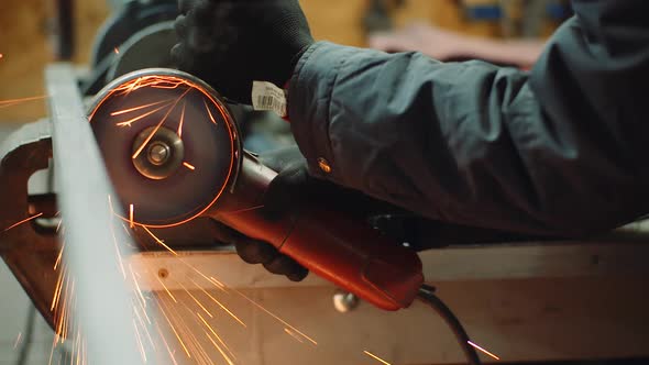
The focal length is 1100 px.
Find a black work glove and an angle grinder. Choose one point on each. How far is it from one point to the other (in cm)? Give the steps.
Black work glove: pixel (292, 200), depth: about 90.8 cm
Angle grinder: pixel (231, 184), depth: about 87.3 cm
Difference across the image: about 4.9 cm
Depth difference = 90.8 - 87.3 = 3.5 cm
Distance = sqrt(difference across the image^2 + depth difference^2) = sqrt(4.9^2 + 3.5^2) = 6.0 cm
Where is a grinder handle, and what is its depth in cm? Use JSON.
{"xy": [325, 243], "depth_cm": 90.2}
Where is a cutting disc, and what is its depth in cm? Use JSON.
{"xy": [165, 145], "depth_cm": 84.8}
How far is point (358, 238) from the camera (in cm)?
90.6
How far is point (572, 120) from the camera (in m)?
0.764
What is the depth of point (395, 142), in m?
0.813
